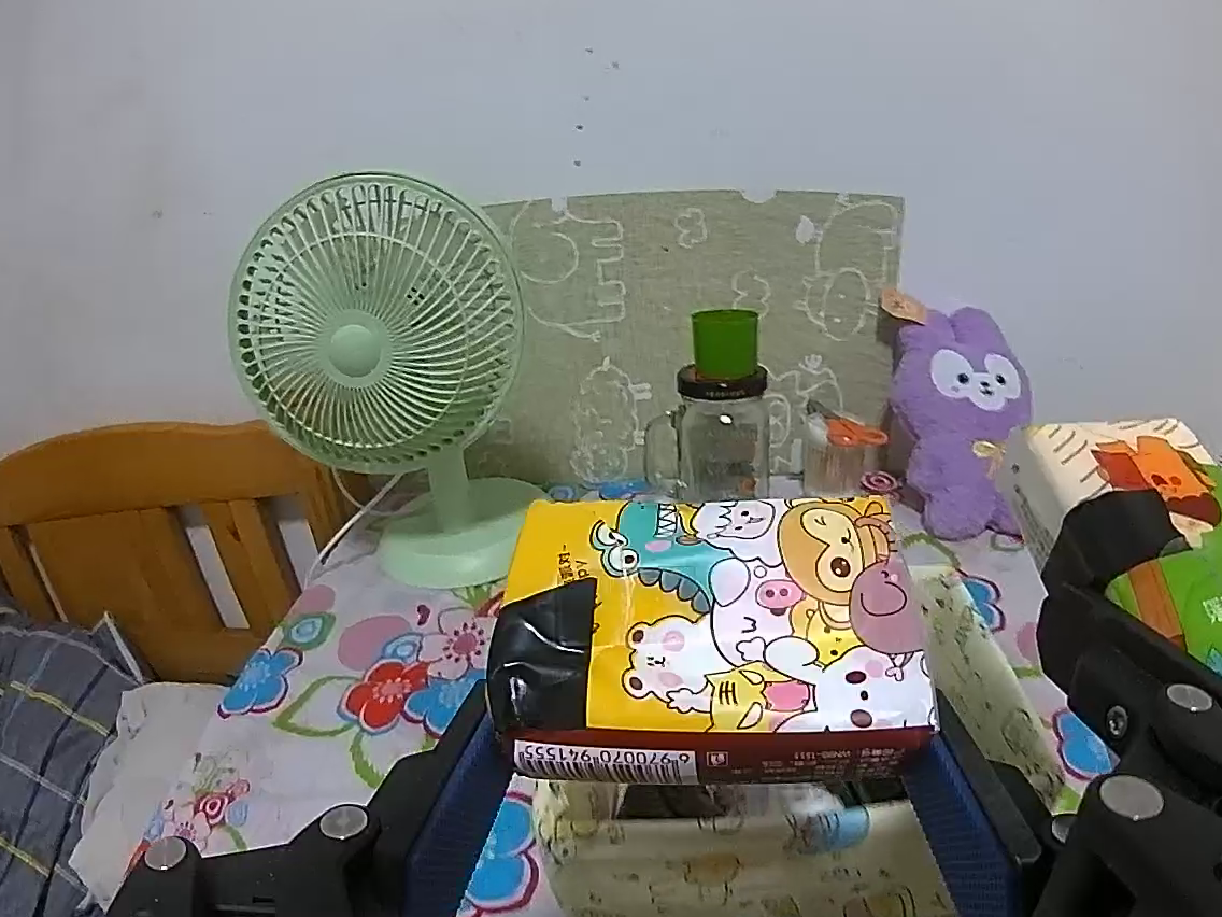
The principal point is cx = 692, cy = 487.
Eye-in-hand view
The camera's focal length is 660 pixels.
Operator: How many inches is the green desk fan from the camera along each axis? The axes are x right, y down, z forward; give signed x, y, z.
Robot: (-7.9, -5.0, 14.0)
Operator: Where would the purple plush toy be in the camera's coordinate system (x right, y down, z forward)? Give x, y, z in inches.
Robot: (8.8, -4.4, 21.1)
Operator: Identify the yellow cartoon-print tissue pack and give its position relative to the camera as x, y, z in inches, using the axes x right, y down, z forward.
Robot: (0.2, 0.8, 4.2)
